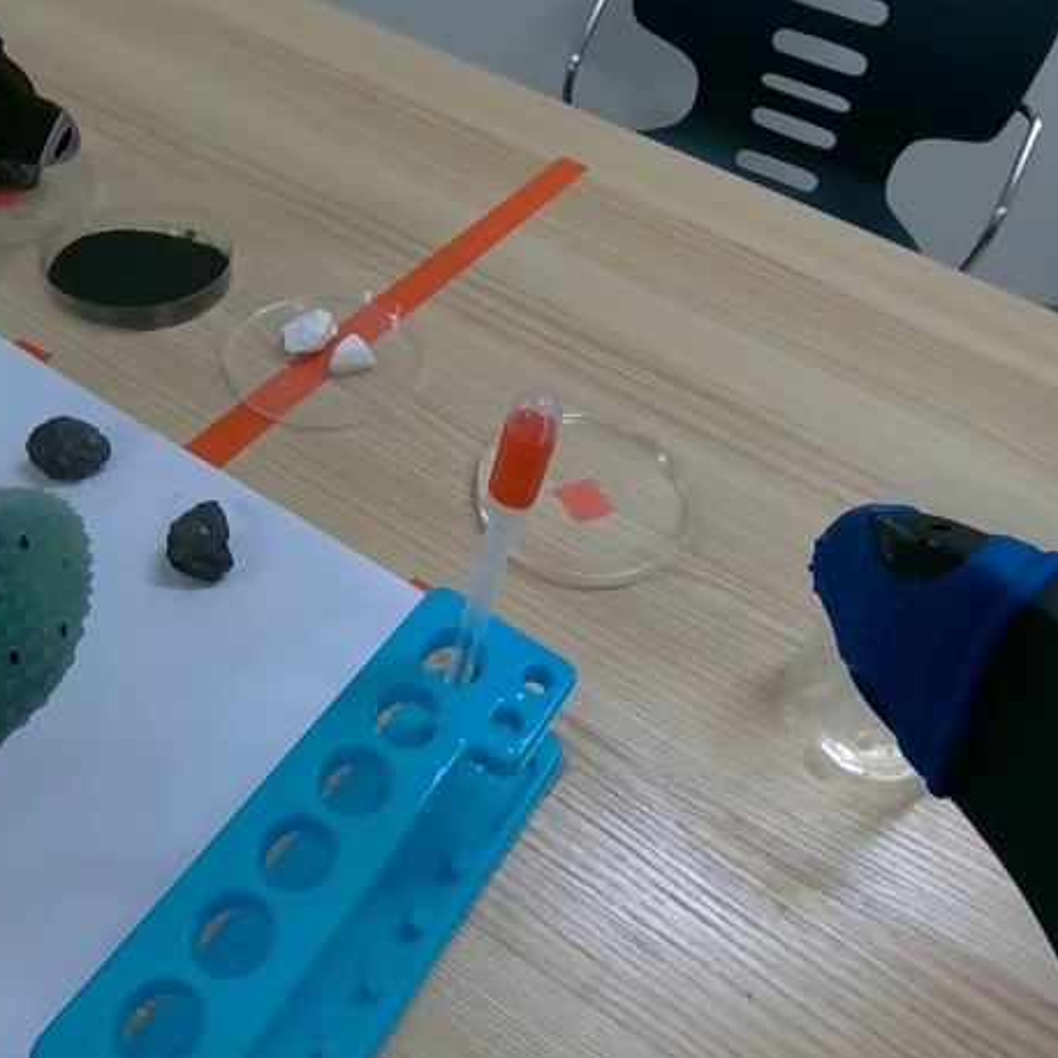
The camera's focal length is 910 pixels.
Q: To approach the red square located at (584, 498) from the side away from the dark grey mineral located at (197, 533), do I come in from the right or left, in the camera view?
A: Right
Q: Drag the dark grey mineral located at (197, 533) horizontally toward the nearest side edge of the frame. Which of its sides is at the front, right or left?
A: Left
Q: Which way should the blue rack located at (281, 957) be pushed to move it toward the nearest side edge of the photo, right or left?
A: Left
